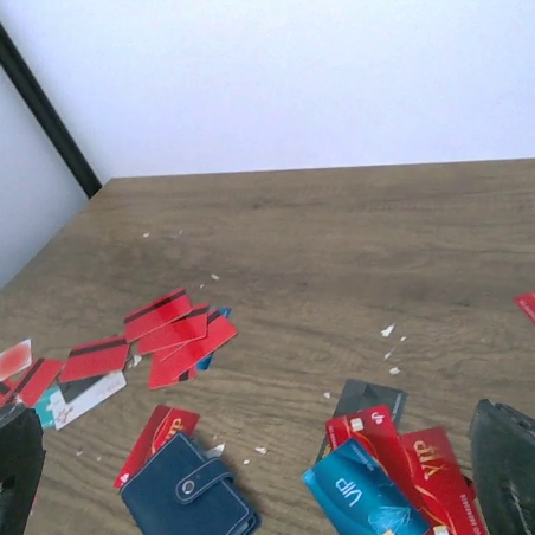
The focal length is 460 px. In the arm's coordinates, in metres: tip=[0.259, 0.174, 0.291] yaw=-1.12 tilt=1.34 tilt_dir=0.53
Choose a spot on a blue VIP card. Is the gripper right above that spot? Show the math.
Blue VIP card: pixel (369, 511)
Spot straight below the gripper: below the image
Offset right in the image ≈ -0.004 m
Offset up in the image ≈ 0.093 m
Image right, in the arm's axes = (cos(yaw), sin(yaw)) = (cos(-1.12), sin(-1.12)) = (0.436, -0.900)
Image up, in the arm's axes = (-sin(yaw), cos(yaw)) = (0.900, 0.436)
Move = offset right · image right + offset up · image up = -0.004 · (0.436, -0.900) + 0.093 · (0.900, 0.436) = (0.082, 0.044) m
Goal = tip + move = (0.259, 0.174) + (0.082, 0.044) = (0.341, 0.218) m
Distance to move = √(0.082² + 0.044²) = 0.093 m
Lined up (within 0.02 m)? 0.093 ≥ 0.02, so no
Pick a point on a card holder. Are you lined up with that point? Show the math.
Card holder: pixel (185, 503)
Spot straight below the gripper: below the image
Offset right in the image ≈ -0.142 m
Offset up in the image ≈ 0.109 m
Image right, in the arm's axes = (cos(yaw), sin(yaw)) = (cos(-1.12), sin(-1.12)) = (0.436, -0.900)
Image up, in the arm's axes = (-sin(yaw), cos(yaw)) = (0.900, 0.436)
Move = offset right · image right + offset up · image up = -0.142 · (0.436, -0.900) + 0.109 · (0.900, 0.436) = (0.036, 0.175) m
Goal = tip + move = (0.259, 0.174) + (0.036, 0.175) = (0.295, 0.349) m
Distance to move = √(0.036² + 0.175²) = 0.179 m
Lined up (within 0.02 m)? 0.179 ≥ 0.02, so no
